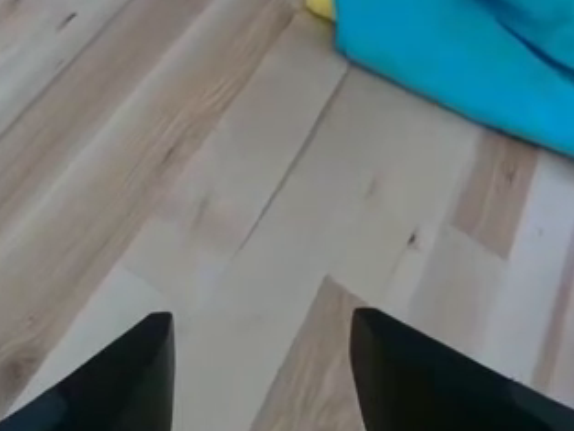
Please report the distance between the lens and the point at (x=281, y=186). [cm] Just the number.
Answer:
31.0
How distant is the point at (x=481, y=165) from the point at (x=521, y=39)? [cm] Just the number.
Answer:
10.7
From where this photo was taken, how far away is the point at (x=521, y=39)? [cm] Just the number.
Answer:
42.4
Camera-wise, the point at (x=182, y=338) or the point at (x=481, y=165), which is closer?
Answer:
point at (x=182, y=338)
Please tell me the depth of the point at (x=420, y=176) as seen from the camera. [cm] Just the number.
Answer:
35.4
